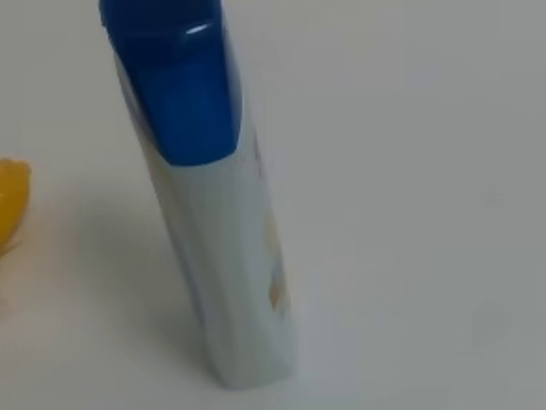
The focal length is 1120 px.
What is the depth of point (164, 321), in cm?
44.4
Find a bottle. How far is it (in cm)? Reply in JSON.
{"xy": [200, 166], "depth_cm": 32.2}
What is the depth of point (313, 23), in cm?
54.9
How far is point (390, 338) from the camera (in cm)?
43.9
